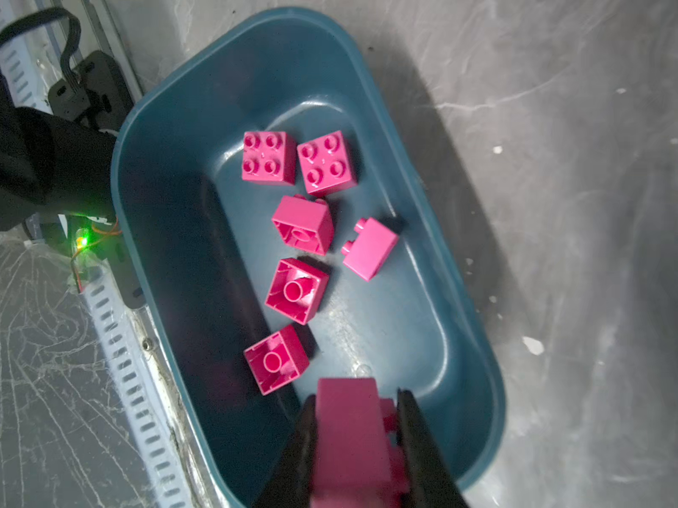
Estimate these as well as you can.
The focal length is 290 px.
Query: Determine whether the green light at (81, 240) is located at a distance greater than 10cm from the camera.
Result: yes
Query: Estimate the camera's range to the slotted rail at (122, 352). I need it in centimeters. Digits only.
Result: 26.4
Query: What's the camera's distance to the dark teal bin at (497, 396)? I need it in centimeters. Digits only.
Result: 12.6
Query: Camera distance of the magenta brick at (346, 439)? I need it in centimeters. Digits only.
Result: 7.6
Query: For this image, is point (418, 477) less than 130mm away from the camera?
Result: yes
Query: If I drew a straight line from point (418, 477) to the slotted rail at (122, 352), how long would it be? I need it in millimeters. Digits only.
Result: 291
